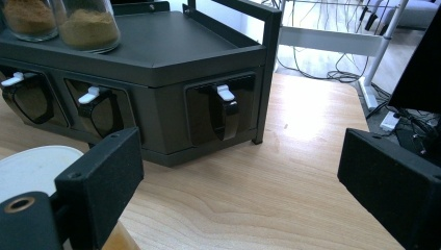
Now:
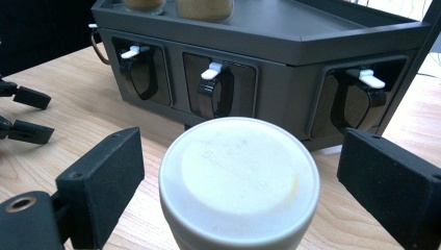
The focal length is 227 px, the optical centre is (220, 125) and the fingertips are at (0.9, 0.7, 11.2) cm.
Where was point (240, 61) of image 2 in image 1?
[113, 85]
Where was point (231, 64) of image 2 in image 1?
[106, 87]
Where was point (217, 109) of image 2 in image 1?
[112, 127]
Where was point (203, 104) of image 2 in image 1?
[87, 125]
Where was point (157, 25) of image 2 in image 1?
[35, 53]
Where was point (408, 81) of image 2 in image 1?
[267, 90]
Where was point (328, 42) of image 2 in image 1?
[177, 66]
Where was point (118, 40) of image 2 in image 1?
[3, 66]
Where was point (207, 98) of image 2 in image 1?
[88, 120]
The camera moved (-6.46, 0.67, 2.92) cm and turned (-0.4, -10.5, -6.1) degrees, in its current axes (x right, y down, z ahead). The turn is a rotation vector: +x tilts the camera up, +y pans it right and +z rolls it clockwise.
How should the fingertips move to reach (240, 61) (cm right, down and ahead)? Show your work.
Same point in image 1: (113, 85)
Lens distortion: small
Corrected for the turn = (113, 85) rotated by (0.4, 10.5, 6.1) degrees = (165, 78)
Shift in x = 165 - 240 = -75 px
Pixels from centre = 165 - 220 = -55 px
Depth = (focal length * move right - pixels from centre * move ahead) / shift = (227 * (-6.46) - (-55) * 2.92) / (-75) = (-1466.42 - (-160.6)) / (-75) = -1305.82 / (-75) = 17.4 cm
Right of the camera = (x - centre x) * depth / focal length = (240 - 220) * 17.4 / 227 = 1.5 cm
Down from the camera = (y - centre y) * depth / focal length = (61 - 125) * 17.4 / 227 = -4.9 cm
From the fingertips = (right, down, depth) - fingertips = (1.5, -4.9, 17.4) - (0.9, 0.7, 11.2) = (0.6, -5.6, 6.2) cm
Is that point where the fingertips would close? no
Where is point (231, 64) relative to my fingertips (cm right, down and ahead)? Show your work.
Same point in image 1: (106, 87)
Lens distortion: small
Corrected for the turn = (106, 87) rotated by (0.4, 10.5, 6.1) degrees = (158, 79)
Shift in x = 158 - 231 = -73 px
Pixels from centre = 158 - 220 = -62 px
Depth = (focal length * move right - pixels from centre * move ahead) / shift = (227 * (-6.46) - (-62) * 2.92) / (-73) = (-1466.42 - (-181.04)) / (-73) = -1285.38 / (-73) = 17.6 cm
Right of the camera = (x - centre x) * depth / focal length = (231 - 220) * 17.6 / 227 = 0.9 cm
Down from the camera = (y - centre y) * depth / focal length = (64 - 125) * 17.6 / 227 = -4.7 cm
From the fingertips = (right, down, depth) - fingertips = (0.9, -4.7, 17.6) - (0.9, 0.7, 11.2) = (0.0, -5.4, 6.4) cm
Is that point where the fingertips would close? no
